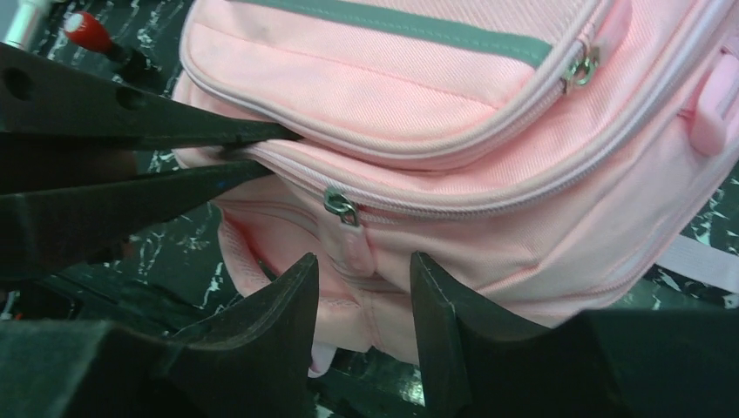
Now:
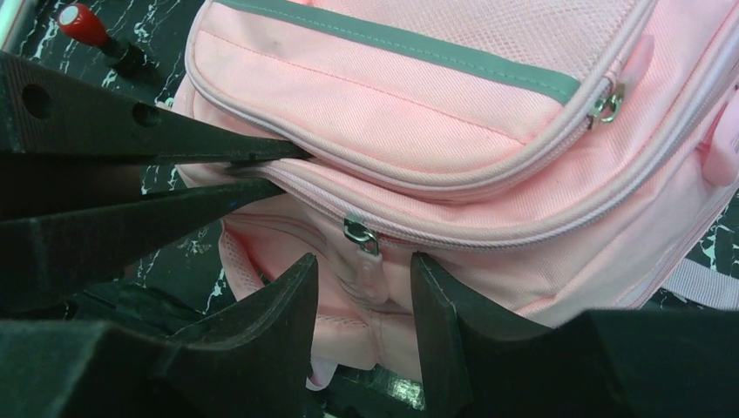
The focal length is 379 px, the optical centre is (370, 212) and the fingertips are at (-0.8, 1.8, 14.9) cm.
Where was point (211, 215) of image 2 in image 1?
[199, 196]
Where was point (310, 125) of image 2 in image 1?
[294, 104]
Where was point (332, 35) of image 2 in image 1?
[317, 18]
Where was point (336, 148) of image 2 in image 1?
[318, 123]
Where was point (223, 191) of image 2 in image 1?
[211, 172]
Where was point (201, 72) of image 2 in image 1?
[195, 62]
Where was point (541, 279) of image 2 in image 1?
[522, 250]
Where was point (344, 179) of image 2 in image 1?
[327, 156]
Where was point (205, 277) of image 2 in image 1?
[202, 272]
